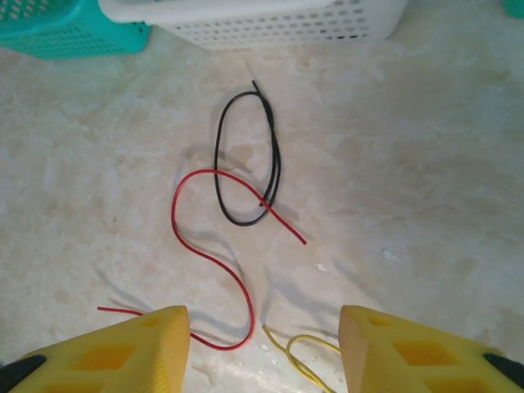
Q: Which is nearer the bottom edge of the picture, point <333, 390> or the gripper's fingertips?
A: point <333, 390>
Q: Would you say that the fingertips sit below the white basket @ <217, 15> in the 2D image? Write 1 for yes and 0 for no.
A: 1
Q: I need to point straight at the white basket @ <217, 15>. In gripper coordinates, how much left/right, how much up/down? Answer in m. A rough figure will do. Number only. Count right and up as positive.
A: -0.03, 0.09
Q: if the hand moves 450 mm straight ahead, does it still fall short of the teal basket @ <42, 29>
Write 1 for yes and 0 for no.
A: 0
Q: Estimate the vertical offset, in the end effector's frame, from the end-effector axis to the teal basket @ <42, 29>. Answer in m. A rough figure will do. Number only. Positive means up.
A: 0.09
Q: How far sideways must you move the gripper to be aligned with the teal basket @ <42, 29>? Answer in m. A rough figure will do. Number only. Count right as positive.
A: -0.20
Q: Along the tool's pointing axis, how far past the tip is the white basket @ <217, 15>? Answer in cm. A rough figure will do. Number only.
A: 18
